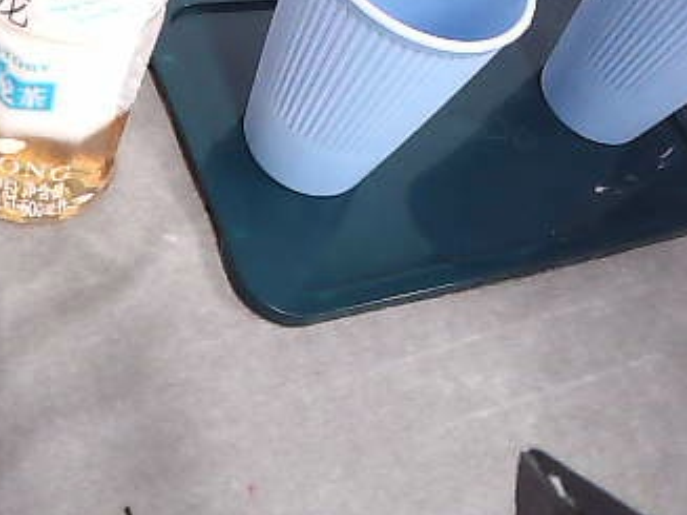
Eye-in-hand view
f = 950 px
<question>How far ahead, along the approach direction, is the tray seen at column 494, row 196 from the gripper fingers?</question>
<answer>294 millimeters</answer>
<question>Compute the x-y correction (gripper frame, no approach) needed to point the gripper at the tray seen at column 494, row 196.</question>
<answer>right by 105 millimeters, down by 51 millimeters</answer>
